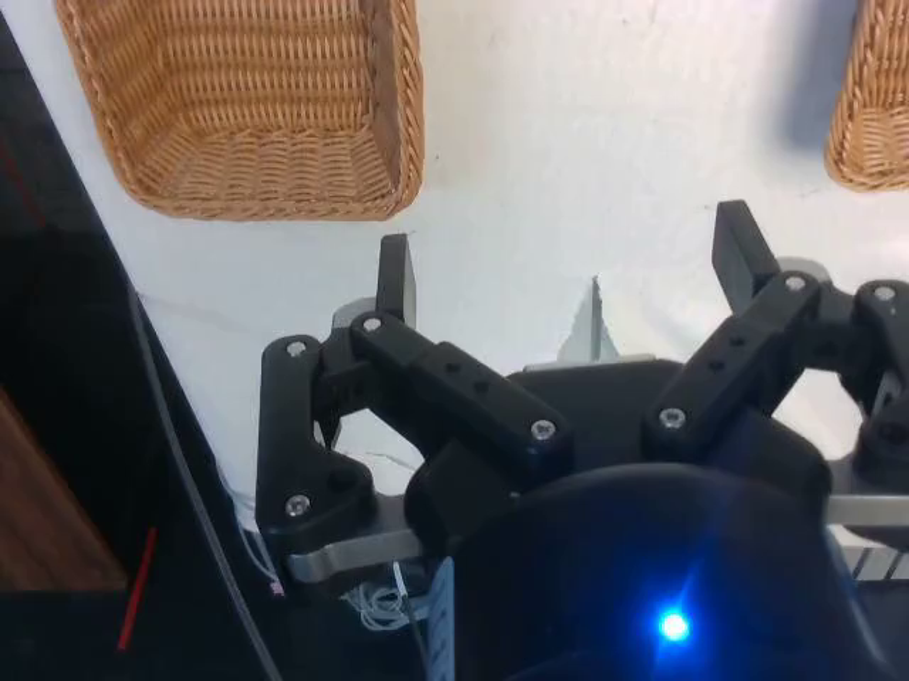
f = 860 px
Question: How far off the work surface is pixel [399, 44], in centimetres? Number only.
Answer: 6.6

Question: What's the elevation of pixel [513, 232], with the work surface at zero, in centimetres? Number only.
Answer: 0.0

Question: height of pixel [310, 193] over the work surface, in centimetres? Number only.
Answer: 5.3

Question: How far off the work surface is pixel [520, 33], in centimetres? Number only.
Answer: 0.0

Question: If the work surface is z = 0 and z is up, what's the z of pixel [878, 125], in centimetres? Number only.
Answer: 2.5

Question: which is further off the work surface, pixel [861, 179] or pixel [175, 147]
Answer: pixel [861, 179]

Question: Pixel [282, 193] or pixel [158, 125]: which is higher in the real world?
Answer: pixel [282, 193]

